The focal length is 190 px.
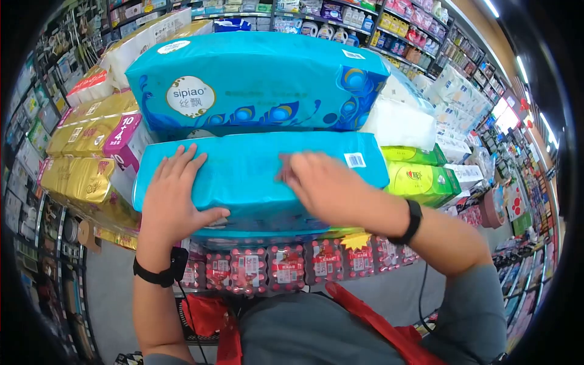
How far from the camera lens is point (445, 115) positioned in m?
0.742

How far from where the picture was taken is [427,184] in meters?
0.546

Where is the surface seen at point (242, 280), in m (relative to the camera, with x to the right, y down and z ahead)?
(-0.207, 0.487, 0.751)

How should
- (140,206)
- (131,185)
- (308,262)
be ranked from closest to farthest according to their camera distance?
1. (140,206)
2. (131,185)
3. (308,262)

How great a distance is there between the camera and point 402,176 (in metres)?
0.539

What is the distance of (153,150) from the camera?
31.3cm

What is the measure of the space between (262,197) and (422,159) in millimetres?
673

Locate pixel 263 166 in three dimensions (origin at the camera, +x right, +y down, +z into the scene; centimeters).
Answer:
(-4.1, -1.6, 33.2)

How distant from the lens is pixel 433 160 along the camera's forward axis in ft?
2.087

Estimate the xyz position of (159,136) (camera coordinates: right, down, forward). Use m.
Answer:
(-0.344, -0.105, 0.410)

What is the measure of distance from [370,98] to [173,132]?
48.8cm

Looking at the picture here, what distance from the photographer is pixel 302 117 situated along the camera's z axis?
1.227 ft

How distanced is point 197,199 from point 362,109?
366 mm

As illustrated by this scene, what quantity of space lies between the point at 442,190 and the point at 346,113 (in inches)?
21.93

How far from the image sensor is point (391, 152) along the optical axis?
59.2cm

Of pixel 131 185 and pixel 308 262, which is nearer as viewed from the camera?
pixel 131 185

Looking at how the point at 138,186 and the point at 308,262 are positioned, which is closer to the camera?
the point at 138,186

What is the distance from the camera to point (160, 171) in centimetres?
27.7

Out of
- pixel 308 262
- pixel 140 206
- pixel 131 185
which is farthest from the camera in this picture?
pixel 308 262

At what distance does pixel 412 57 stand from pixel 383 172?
301.7cm

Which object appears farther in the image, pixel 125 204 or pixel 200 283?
pixel 200 283

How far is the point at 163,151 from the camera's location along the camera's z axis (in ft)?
1.053

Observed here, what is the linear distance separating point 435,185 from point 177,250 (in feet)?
2.720
